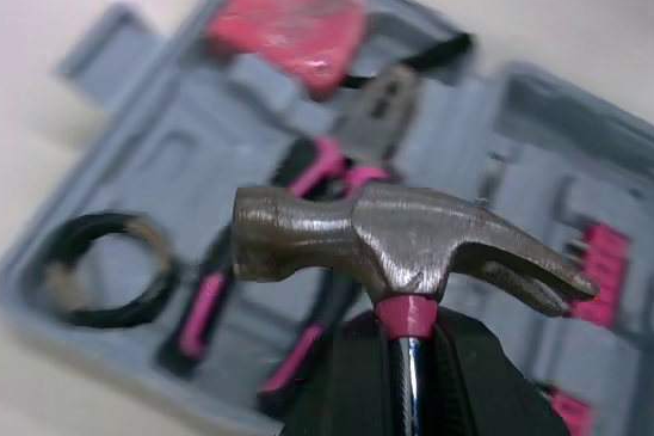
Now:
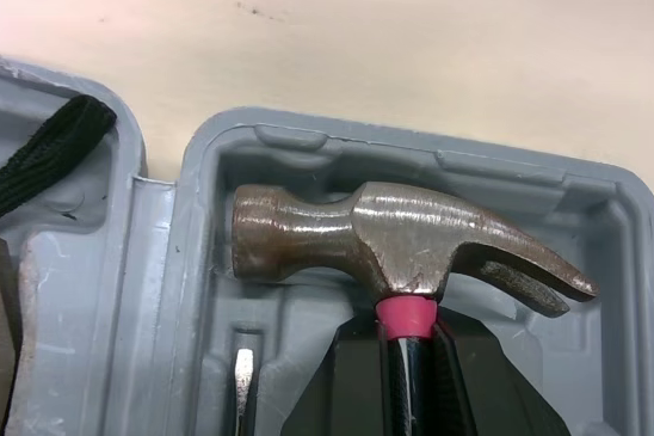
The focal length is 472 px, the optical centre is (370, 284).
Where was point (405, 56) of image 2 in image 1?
[619, 71]
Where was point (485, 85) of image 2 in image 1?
out of view
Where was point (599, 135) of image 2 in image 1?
out of view
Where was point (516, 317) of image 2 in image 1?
[649, 203]
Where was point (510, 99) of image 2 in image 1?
out of view
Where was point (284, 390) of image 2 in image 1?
[539, 174]
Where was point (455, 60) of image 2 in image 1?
[645, 81]
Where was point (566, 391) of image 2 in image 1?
out of view
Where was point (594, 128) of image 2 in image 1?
out of view
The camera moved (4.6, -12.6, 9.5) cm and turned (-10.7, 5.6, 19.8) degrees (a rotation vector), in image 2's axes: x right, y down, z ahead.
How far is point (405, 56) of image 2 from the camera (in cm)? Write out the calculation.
In image 1: (619, 71)
Lens distortion: small
Without the rotation = (619, 71) rotated by (10.7, -5.6, -19.8) degrees = (482, -107)
Parallax in y = -107 − 56 = -163 px
Pixels from centre = -107 − 284 = -391 px
Depth = (focal length × move down − pixels from centre × move ahead) / parallax = (472 × (-12.6) − (-391) × 9.5) / (-163) = (-5947.2 − (-3714.5)) / (-163) = -2232.7 / (-163) = 13.7 cm
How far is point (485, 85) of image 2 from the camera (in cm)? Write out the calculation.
In image 1: out of view, so can't triangulate
Depth by eye ≈ 13.4 cm
